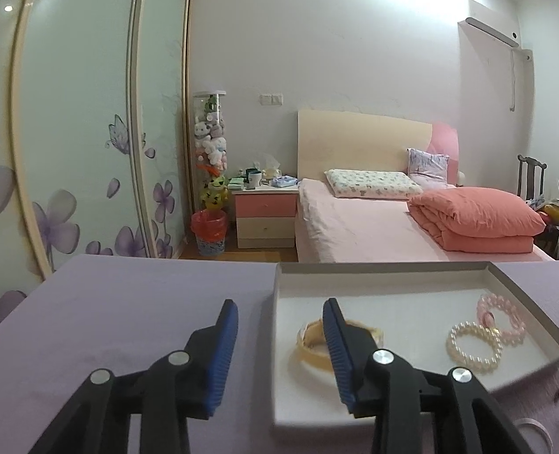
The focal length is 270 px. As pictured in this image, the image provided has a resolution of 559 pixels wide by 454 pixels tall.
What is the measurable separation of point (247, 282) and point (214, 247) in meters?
1.605

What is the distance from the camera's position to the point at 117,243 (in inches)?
44.20

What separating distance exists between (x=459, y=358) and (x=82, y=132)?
122.9 centimetres

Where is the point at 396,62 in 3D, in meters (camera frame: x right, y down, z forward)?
(0.975, -1.399, 1.821)

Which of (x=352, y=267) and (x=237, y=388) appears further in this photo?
(x=352, y=267)

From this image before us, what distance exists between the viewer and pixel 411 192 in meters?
1.697

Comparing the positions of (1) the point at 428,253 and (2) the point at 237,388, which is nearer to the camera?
(2) the point at 237,388

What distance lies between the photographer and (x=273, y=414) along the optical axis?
14.1 cm

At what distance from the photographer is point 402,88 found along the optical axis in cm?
190.6

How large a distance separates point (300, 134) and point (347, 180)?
1.782 feet

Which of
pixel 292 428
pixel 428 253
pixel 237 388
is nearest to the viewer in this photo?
pixel 292 428

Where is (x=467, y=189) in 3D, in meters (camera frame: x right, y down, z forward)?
(1.023, -0.219, 1.209)

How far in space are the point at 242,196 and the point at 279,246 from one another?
18.08 inches

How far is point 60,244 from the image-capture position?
2.323ft

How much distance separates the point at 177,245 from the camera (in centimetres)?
189.1

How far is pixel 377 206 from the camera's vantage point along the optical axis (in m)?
1.592

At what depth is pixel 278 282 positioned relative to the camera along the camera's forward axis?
30.9 centimetres

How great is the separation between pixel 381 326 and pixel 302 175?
1911mm

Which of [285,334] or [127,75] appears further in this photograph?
[127,75]

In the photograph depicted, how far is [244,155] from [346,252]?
1.354 metres

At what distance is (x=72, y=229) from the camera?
2.576 feet

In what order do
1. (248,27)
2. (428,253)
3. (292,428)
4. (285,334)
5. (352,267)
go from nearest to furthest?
(292,428) < (285,334) < (352,267) < (428,253) < (248,27)

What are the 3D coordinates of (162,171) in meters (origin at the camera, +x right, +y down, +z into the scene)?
(-0.745, -0.361, 1.588)
